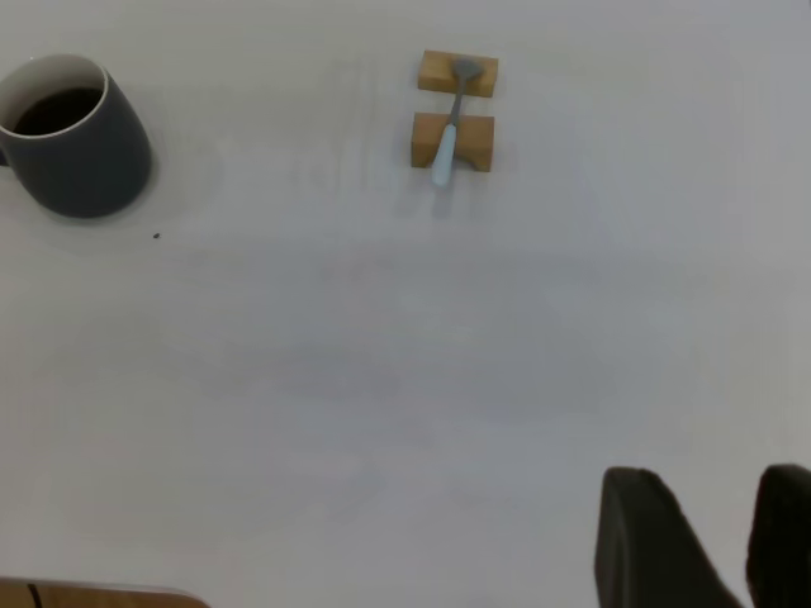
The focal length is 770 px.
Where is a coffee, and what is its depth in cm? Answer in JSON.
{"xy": [60, 110], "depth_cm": 55.2}
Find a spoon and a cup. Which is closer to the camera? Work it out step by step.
Spoon: pixel (465, 69), depth ≈ 61.6 cm
Cup: pixel (74, 145), depth ≈ 50.8 cm
Depths: 50.8 < 61.6
Answer: cup
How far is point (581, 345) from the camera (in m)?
0.511
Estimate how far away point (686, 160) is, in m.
0.582
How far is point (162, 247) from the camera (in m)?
0.551
